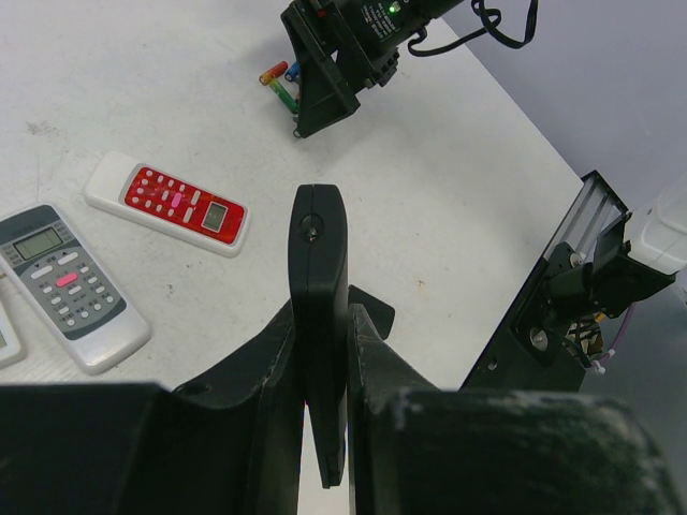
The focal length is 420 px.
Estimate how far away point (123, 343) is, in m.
0.310
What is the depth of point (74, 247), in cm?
31.5
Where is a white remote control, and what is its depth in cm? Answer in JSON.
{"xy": [48, 262], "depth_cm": 30.4}
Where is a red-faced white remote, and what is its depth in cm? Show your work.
Pixel: (125, 187)
Edges: (92, 174), (244, 232)
Apparent span = √((244 − 92)² + (232 − 174)²) = 163 px
Real span ≈ 13.1 cm
Depth = focal length × real span / apparent span = 420 × 13.1 / 163 = 33.8 cm
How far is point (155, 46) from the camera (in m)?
0.428
